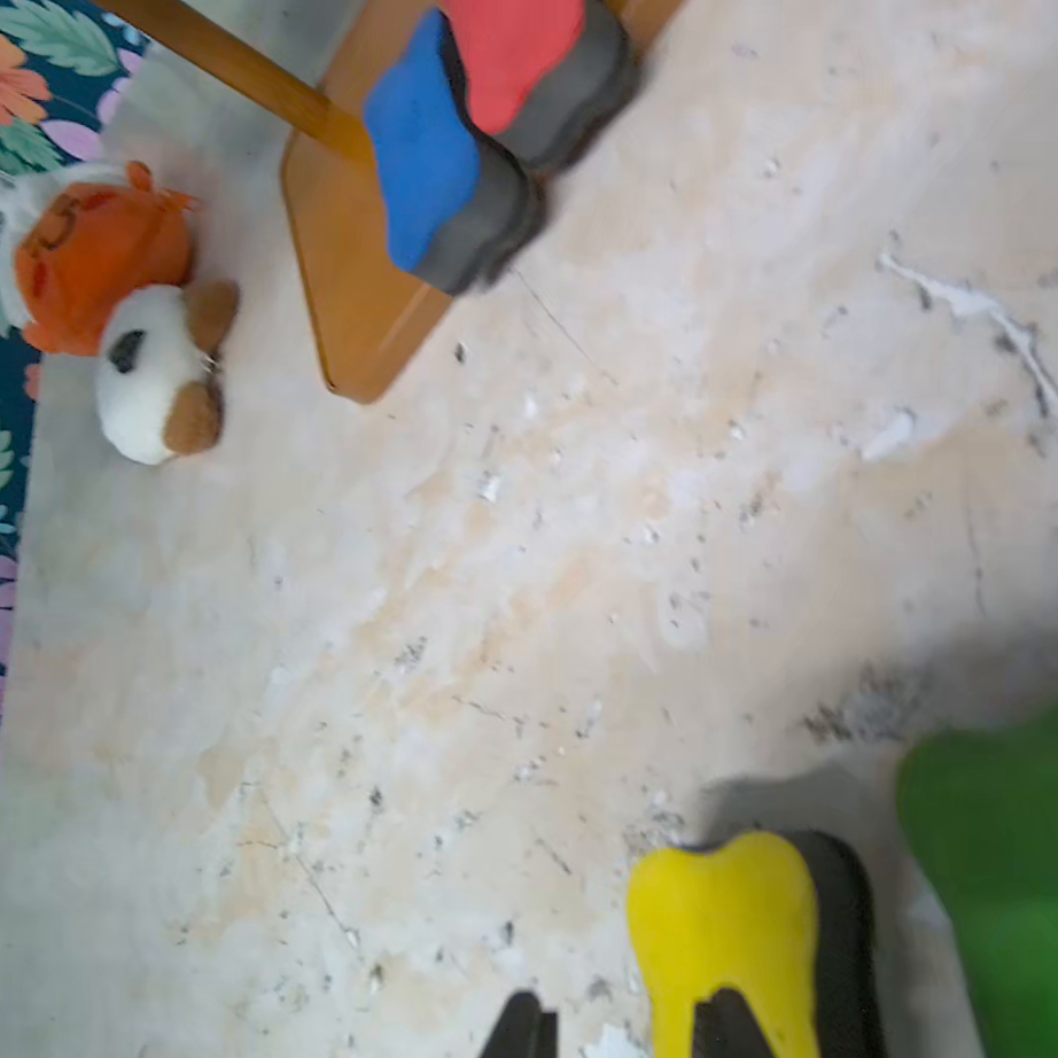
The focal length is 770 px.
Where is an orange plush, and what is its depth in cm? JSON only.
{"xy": [109, 243], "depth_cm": 35.9}
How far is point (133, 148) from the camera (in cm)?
50.3
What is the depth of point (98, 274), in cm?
35.8
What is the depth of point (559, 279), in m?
0.206
